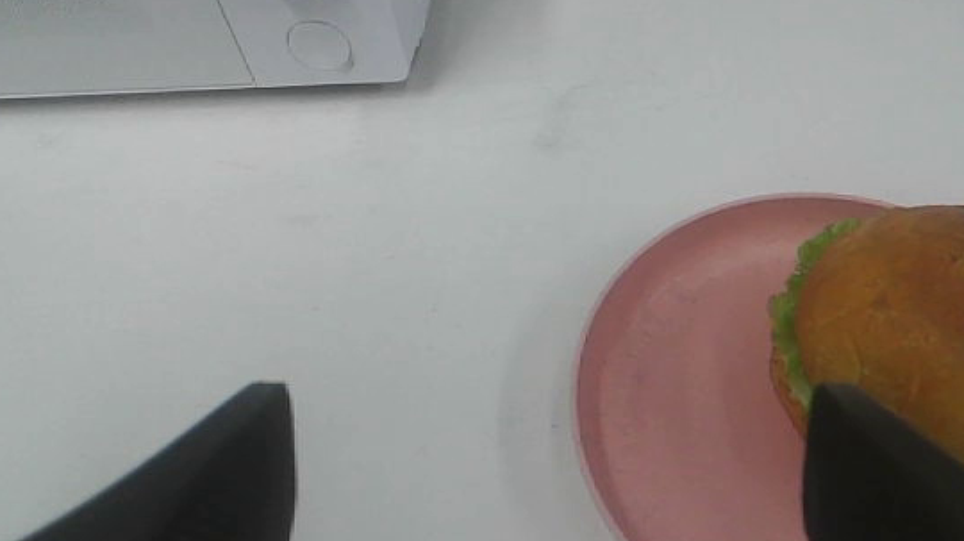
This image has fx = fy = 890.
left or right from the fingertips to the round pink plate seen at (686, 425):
Right.
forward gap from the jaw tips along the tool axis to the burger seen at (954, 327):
153 millimetres.
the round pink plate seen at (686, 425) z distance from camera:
381 millimetres.
